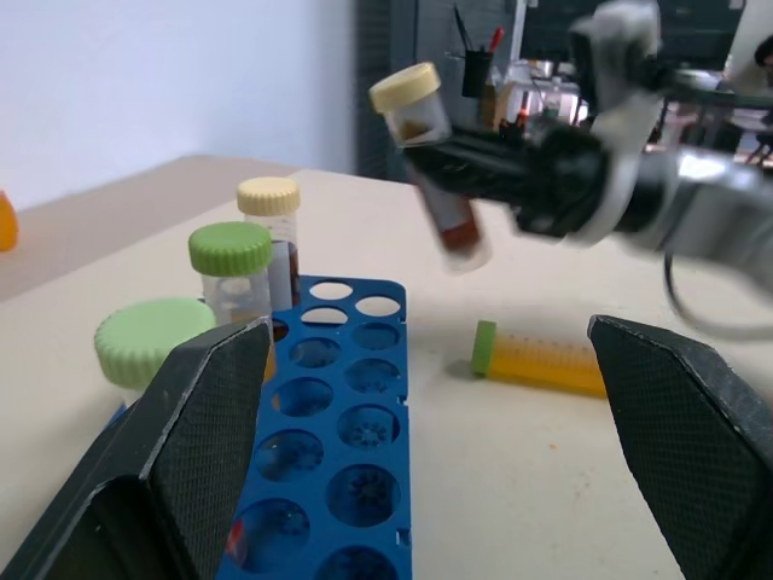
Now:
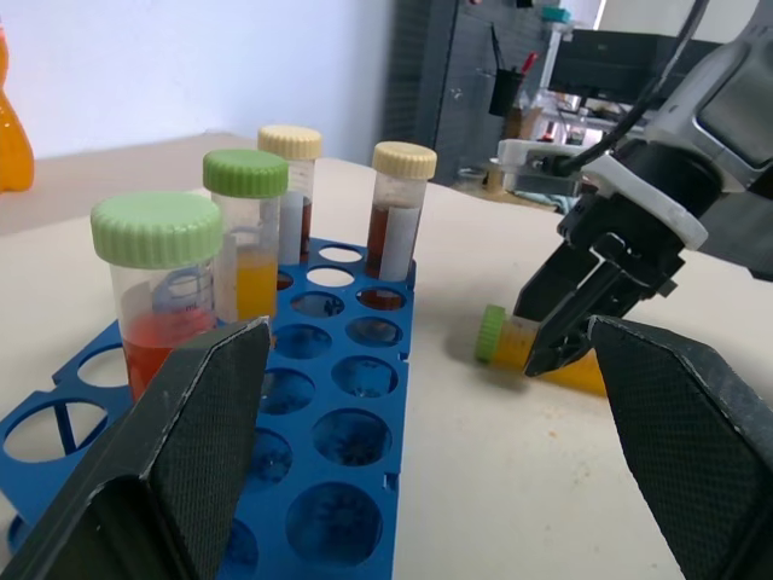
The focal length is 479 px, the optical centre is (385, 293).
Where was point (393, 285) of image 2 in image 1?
[385, 320]
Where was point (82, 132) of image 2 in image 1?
[60, 178]
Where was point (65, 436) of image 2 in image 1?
hidden
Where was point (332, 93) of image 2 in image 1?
[303, 98]
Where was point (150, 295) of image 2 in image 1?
hidden
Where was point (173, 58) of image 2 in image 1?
[140, 90]
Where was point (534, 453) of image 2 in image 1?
[536, 469]
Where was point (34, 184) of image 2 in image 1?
[20, 240]
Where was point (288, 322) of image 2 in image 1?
[288, 377]
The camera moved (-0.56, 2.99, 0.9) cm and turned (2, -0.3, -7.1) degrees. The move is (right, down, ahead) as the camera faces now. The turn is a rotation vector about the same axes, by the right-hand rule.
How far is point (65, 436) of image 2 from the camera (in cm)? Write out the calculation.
In image 1: hidden, so can't triangulate
Depth ~ 17.7 cm
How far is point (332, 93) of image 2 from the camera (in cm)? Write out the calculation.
In image 1: (303, 98)
Lens distortion: small
With the camera's turn undone = (303, 98) rotated by (-2, 0.3, 7.1) degrees = (330, 109)
Parallax in y = 109 - 93 = 16 px
Pixels from centre = 109 - 293 = -184 px
Depth = (focal length * move down - pixels from centre * move ahead) / parallax = (479 * 2.99 - (-184) * 0.9) / 16 = (1432.21 - (-165.6)) / 16 = 1597.81 / 16 = 99.9 cm
